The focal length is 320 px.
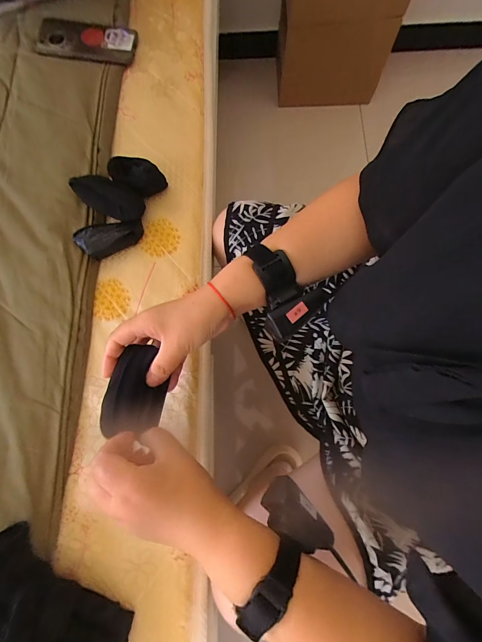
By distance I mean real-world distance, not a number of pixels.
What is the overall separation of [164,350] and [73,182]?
0.314 metres

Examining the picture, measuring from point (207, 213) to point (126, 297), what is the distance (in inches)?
7.04

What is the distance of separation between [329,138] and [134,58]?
2.684ft

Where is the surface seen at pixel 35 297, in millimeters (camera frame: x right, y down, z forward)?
(-290, -34, 445)

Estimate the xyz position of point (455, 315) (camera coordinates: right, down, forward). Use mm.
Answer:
(132, -3, 194)

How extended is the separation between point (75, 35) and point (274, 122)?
2.242 ft

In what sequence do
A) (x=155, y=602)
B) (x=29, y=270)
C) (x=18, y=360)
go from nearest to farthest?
(x=155, y=602), (x=18, y=360), (x=29, y=270)

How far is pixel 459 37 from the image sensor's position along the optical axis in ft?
3.031

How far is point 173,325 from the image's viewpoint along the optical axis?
0.315 m

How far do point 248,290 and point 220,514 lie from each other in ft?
0.659

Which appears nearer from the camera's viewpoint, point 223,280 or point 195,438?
point 223,280

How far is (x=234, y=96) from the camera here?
93.9 centimetres

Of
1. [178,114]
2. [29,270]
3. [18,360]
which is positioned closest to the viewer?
[18,360]

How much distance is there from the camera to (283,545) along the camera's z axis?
26.4 centimetres

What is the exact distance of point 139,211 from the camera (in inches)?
18.76

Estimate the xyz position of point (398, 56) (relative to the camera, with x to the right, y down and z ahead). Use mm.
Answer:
(487, -821, 980)

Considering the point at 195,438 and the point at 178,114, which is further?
the point at 178,114

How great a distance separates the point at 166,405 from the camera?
40.8cm

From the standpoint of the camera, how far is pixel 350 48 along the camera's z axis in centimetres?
89.4

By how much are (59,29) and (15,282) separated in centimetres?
44.7

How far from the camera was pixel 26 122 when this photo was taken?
0.506 metres

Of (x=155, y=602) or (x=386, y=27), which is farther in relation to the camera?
(x=386, y=27)

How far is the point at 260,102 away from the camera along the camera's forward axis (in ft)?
3.179
